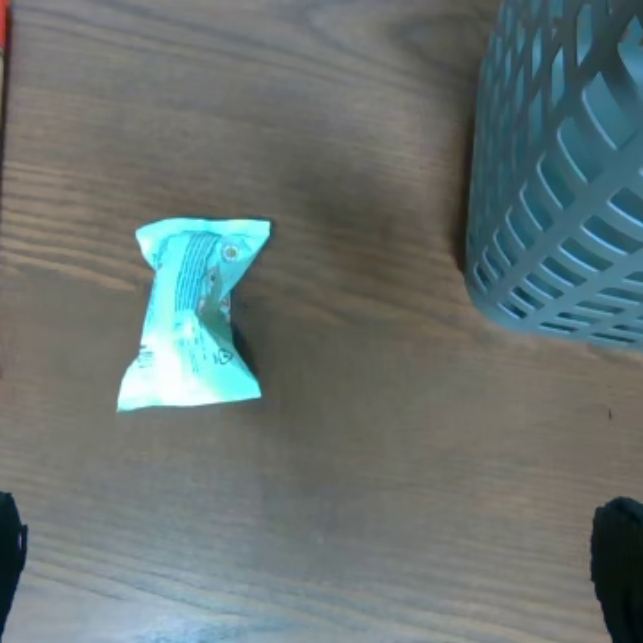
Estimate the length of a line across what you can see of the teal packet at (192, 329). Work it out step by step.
Physical size ≈ 11.3 cm
Edges: (188, 404), (199, 221)
Size in the image = √((199 - 188)² + (404 - 221)²) = 183 px
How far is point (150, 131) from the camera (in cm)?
41.5
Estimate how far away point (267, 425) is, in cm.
35.7
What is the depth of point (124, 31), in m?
0.440
